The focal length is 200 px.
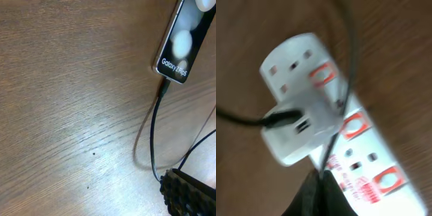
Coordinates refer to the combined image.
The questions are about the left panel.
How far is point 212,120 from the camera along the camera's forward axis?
0.405 m

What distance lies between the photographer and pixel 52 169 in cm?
20.4

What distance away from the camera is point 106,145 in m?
0.244

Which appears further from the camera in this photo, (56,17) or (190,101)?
(190,101)

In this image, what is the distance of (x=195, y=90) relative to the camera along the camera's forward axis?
0.331 m

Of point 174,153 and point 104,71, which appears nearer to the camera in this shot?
point 104,71

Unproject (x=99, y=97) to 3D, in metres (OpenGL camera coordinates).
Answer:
(-0.010, 0.011, -0.213)

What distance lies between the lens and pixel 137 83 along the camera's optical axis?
0.243 m

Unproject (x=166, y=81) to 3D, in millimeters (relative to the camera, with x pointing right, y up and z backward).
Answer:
(75, 35, -271)

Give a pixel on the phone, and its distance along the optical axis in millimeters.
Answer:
(184,36), 259 millimeters

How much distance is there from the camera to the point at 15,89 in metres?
0.154

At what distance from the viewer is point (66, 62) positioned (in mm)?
176

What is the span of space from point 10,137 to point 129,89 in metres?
0.143

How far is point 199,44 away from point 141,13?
4.34 inches

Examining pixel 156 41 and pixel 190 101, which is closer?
pixel 156 41

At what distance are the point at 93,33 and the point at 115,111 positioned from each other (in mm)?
92

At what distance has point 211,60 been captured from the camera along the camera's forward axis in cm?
33.3

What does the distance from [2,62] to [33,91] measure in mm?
36
